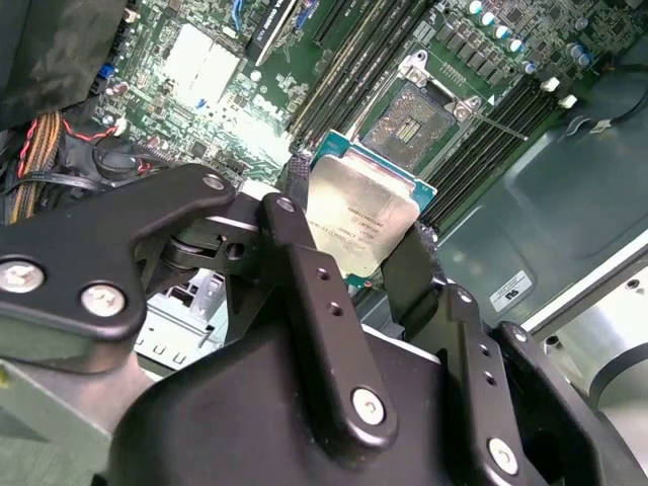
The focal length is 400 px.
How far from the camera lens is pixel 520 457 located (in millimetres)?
69

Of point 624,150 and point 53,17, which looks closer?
point 53,17

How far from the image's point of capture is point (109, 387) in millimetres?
61

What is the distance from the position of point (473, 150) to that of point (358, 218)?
0.22 metres

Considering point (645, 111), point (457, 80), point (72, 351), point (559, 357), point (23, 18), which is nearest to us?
point (72, 351)

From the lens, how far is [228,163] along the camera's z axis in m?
0.34

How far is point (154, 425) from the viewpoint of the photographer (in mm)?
52

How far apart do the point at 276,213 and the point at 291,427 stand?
57 mm

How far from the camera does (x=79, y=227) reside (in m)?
0.07

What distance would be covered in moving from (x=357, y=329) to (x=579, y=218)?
0.24 m

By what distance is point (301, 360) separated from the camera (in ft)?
0.23

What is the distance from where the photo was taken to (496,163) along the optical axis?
333 mm

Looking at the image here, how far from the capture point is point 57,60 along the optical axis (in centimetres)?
22.6

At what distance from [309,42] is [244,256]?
0.781 feet

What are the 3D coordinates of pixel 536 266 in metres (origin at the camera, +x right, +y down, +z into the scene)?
(0.140, 0.017, 0.261)

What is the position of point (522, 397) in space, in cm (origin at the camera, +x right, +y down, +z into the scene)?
(5.0, 3.9, 10.0)

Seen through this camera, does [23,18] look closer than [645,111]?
Yes

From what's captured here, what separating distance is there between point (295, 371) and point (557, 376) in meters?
0.07

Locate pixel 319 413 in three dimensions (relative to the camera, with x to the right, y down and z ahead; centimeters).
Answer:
(0.0, 2.7, 6.2)

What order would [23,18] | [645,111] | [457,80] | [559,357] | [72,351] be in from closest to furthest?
[72,351]
[23,18]
[645,111]
[457,80]
[559,357]

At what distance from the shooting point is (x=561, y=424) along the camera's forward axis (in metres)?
0.09

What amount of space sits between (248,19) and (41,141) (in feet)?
0.54

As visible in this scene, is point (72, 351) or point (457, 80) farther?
point (457, 80)
